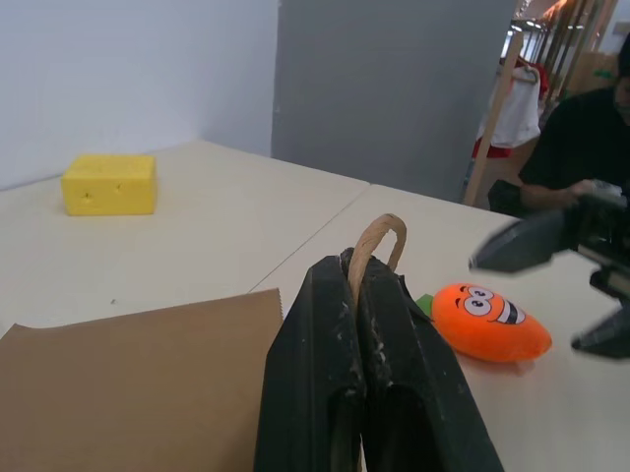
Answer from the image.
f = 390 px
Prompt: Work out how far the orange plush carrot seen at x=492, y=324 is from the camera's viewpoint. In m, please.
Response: 0.298 meters

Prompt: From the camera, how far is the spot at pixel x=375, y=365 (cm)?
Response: 5.9 centimeters

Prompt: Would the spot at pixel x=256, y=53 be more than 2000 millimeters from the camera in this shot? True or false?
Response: false

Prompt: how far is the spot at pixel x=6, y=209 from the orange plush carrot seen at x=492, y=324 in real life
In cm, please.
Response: 53.4 centimeters

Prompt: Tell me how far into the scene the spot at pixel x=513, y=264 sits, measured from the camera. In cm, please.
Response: 17.8 centimeters

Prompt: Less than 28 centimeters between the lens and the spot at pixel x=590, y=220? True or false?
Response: true

